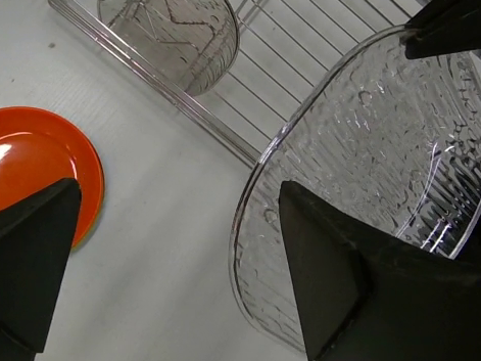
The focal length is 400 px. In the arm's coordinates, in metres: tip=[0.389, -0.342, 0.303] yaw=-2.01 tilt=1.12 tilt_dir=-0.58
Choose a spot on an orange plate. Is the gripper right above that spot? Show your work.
Orange plate: pixel (7, 154)
Spot straight below the gripper: (113, 215)
Error right in the image ≈ -0.106 m
Error up in the image ≈ 0.056 m
Image right, in the arm's axes = (cos(yaw), sin(yaw)) = (cos(-2.01), sin(-2.01)) = (-0.425, -0.905)
Image up, in the arm's axes = (-sin(yaw), cos(yaw)) = (0.905, -0.425)
Move = error right · image right + error up · image up = -0.106 · (-0.425, -0.905) + 0.056 · (0.905, -0.425) = (0.096, 0.072) m
Goal = tip + move = (0.389, -0.342) + (0.096, 0.072) = (0.485, -0.270) m
Distance to move = √(0.096² + 0.072²) = 0.120 m
Lined up (within 0.02 m)? 0.120 ≥ 0.02, so no
